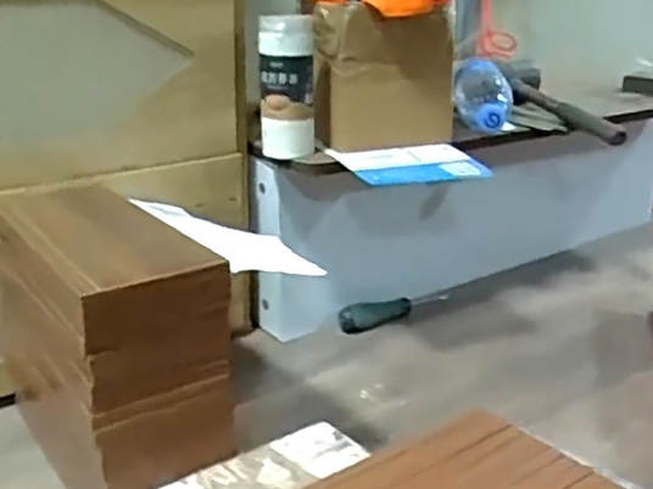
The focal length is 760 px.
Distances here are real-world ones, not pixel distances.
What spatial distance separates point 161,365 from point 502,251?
0.746 m

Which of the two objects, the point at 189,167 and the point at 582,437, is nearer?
the point at 582,437

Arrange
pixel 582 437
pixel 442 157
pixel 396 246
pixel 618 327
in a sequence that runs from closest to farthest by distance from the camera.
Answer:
pixel 582 437 → pixel 442 157 → pixel 618 327 → pixel 396 246

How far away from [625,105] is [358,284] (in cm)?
47.6

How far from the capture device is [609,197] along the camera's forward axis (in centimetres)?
116.4

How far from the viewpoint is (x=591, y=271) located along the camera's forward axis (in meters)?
1.149

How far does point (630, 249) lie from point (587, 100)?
0.258m

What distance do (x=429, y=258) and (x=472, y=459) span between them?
0.607 metres

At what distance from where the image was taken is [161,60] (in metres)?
0.807

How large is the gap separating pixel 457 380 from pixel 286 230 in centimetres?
28.2

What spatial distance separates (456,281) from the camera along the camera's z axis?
1.206 m

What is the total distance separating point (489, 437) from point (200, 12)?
52.2 cm

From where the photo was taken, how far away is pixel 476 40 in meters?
1.580

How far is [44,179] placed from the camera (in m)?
0.785

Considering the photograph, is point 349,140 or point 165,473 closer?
point 165,473

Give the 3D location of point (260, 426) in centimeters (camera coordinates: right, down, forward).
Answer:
(-7.0, 19.2, 79.4)

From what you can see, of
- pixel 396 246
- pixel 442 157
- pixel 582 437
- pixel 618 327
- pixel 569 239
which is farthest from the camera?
pixel 569 239

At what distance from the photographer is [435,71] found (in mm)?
870

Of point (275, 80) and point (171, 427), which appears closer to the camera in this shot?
point (171, 427)

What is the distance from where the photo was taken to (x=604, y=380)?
0.867 m

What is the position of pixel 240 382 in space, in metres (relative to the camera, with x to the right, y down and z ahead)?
(-0.099, 0.159, 0.867)

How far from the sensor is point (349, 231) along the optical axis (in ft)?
3.309

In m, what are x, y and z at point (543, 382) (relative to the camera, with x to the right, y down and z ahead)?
(0.243, 0.155, 0.855)
